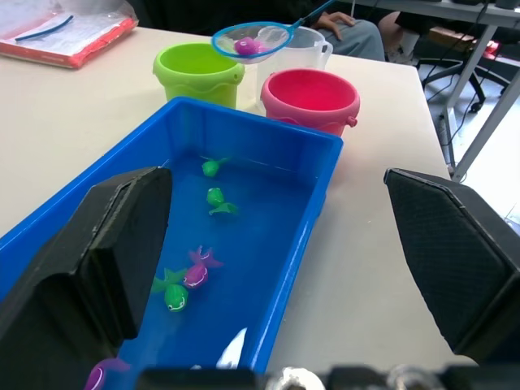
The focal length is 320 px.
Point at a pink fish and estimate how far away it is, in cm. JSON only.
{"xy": [196, 276], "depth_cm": 25.4}
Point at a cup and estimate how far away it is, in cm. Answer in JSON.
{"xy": [217, 76], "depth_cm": 36.5}
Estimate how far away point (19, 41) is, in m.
0.623
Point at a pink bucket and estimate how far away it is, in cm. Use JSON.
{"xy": [309, 97], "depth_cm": 40.3}
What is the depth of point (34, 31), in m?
0.658
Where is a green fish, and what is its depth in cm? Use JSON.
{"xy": [175, 294], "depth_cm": 23.9}
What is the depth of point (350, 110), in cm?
33.2
